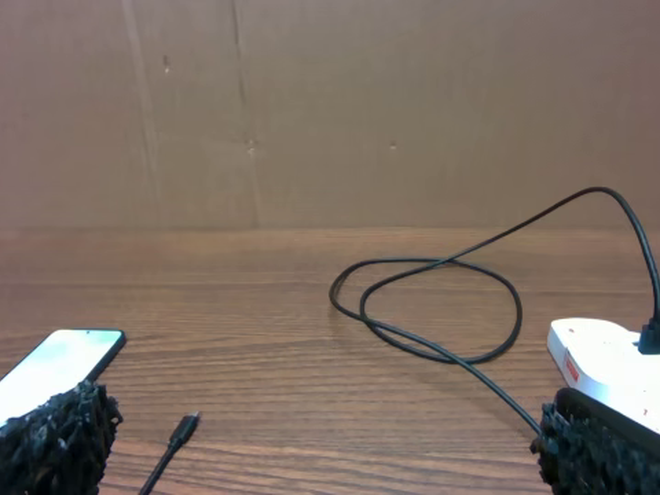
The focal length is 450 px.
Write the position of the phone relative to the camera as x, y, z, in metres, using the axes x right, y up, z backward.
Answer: (-0.230, -0.098, -0.387)
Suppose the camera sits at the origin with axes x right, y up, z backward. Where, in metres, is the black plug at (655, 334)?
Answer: (0.209, -0.058, -0.288)
